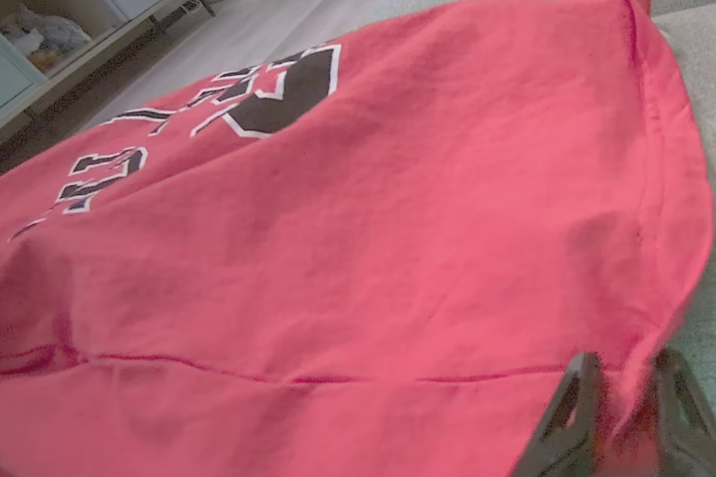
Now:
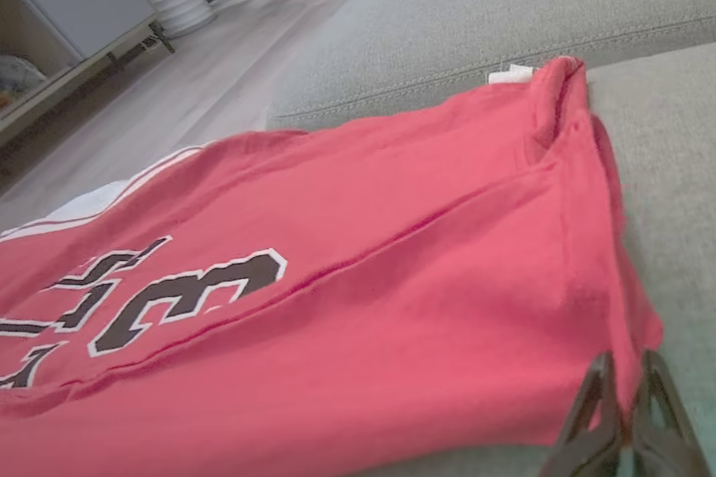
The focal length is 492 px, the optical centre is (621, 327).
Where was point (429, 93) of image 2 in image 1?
hidden
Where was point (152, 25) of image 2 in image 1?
out of view
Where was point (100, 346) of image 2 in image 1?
hidden
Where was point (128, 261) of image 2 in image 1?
hidden
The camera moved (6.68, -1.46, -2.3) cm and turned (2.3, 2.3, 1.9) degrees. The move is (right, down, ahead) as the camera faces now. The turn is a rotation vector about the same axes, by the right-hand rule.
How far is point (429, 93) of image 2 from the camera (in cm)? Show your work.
Same point in image 1: hidden, so can't triangulate
Estimated depth ≈ 42.9 cm
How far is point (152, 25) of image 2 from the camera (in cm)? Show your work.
Same point in image 1: out of view, so can't triangulate
Estimated depth ≈ 216.1 cm
